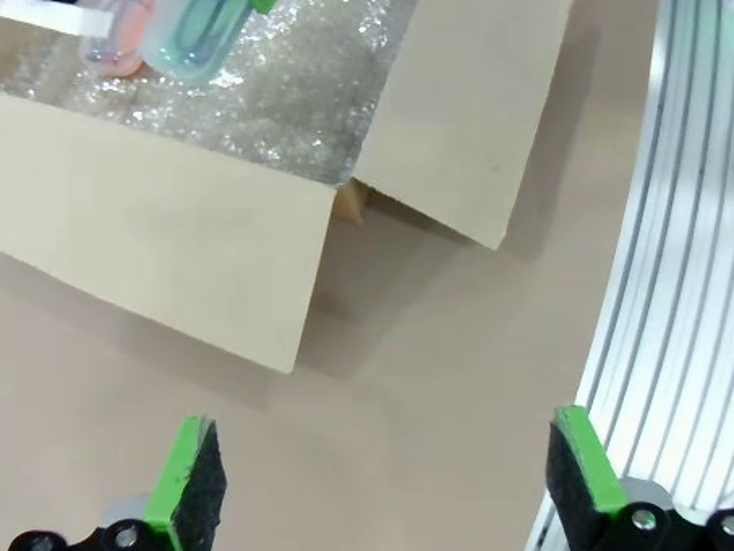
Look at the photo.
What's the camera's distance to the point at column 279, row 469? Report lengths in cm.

41.5 cm

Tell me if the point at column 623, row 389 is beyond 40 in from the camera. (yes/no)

No

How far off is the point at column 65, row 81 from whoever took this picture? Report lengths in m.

0.465 m

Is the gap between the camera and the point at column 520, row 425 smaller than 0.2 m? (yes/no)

No

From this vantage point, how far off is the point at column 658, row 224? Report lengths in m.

0.551 m

